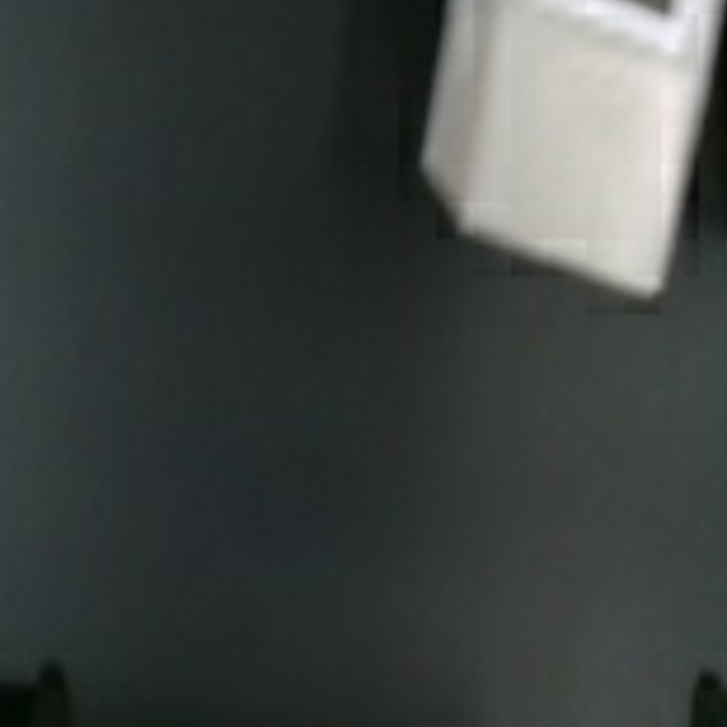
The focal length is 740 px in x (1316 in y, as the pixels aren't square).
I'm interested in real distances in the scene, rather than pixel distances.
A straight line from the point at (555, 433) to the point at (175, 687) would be 0.081 m long.
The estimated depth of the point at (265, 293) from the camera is 0.137 m.
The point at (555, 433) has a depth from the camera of 0.149 m.
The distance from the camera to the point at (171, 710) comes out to 0.149 m.
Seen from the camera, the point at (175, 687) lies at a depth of 0.148 m.
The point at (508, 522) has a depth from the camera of 0.151 m.
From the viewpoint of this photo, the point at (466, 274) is 0.141 m away.
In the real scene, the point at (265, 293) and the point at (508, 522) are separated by 0.056 m, point to point.
